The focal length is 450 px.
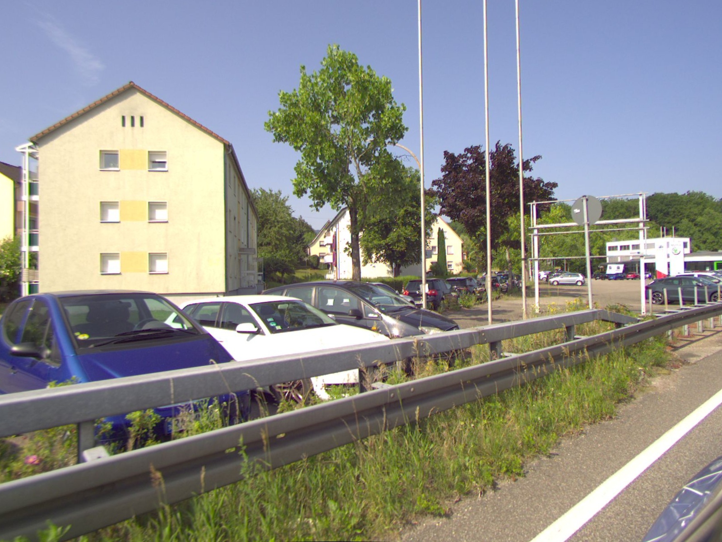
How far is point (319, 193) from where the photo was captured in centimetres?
1168

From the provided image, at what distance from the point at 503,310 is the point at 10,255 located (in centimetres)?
3160

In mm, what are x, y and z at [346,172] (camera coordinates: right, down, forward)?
(-441, -2810, 13220)

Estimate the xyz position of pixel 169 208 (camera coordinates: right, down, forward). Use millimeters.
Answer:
(-10065, -3166, 23046)

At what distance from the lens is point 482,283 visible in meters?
31.6

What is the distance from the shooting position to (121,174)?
2264 cm

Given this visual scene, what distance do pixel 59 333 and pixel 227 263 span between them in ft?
66.6

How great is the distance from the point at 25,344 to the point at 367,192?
896 cm

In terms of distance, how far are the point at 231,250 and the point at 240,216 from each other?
6.78m

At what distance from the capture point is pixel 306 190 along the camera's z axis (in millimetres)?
11742

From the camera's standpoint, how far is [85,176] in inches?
879

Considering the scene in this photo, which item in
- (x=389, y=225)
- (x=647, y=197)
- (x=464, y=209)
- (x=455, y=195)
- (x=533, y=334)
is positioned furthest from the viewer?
(x=389, y=225)

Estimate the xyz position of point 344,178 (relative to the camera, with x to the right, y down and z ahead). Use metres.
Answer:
(-0.44, -2.39, 11.98)

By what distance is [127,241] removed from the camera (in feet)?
74.3

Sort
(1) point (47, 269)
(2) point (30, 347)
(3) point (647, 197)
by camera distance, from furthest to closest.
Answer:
(1) point (47, 269), (3) point (647, 197), (2) point (30, 347)

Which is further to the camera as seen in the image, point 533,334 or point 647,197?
point 647,197

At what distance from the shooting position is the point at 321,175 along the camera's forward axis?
466 inches

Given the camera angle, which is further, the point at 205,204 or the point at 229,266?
the point at 229,266

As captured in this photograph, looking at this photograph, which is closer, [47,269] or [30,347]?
[30,347]

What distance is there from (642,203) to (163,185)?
2150cm

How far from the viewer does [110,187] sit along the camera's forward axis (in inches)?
887

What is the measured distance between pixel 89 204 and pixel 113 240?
6.90 feet

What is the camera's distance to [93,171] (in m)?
22.4
